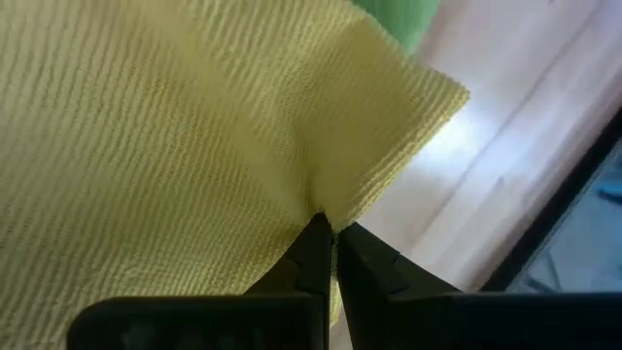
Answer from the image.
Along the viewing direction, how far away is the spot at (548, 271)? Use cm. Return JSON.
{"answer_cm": 33.4}
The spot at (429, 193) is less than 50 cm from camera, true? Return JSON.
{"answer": true}
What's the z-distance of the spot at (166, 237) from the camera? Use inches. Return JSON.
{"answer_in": 4.2}
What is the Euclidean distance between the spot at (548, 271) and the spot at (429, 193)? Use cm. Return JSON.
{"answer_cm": 22.9}
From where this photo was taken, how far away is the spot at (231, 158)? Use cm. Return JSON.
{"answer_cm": 10.8}
